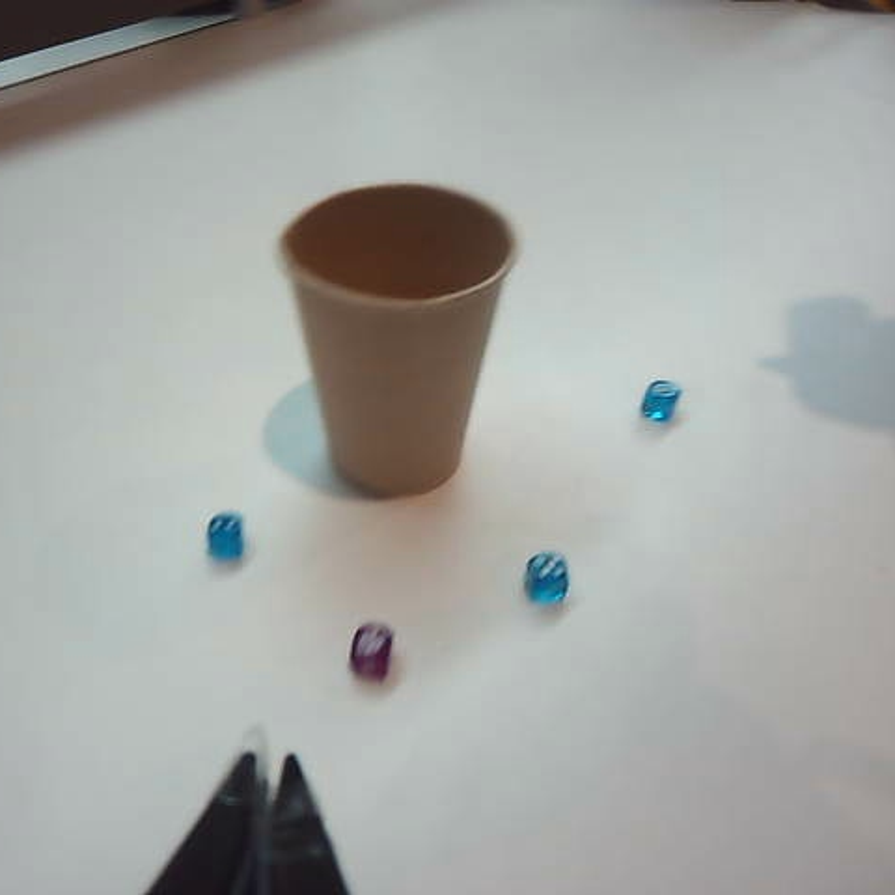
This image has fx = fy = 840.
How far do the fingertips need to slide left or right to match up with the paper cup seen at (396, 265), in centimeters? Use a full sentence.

The lateral offset of the paper cup from the gripper fingertips is 2.5 cm right.

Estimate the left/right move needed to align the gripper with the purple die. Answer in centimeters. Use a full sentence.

Relative to the jaws, the side-to-side position of the purple die is 1.6 cm right.

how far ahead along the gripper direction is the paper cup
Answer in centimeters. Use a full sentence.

Projected onto the approach axis, the distance from the fingertips to the paper cup comes to 24.2 cm.

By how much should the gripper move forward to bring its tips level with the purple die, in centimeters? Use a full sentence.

The remaining forward travel before the fingers are even with the purple die is 13.5 cm.

